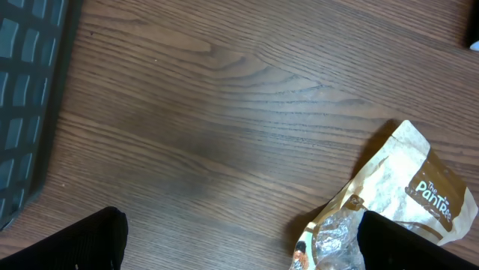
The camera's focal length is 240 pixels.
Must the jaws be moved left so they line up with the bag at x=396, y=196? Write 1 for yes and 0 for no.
0
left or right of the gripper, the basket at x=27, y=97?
Left
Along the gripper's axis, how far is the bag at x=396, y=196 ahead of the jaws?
13.7 cm
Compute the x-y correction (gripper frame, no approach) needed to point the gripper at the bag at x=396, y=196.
Right: 17.1 cm, down: 10.3 cm
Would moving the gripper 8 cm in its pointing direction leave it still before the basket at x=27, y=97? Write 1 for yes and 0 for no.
1
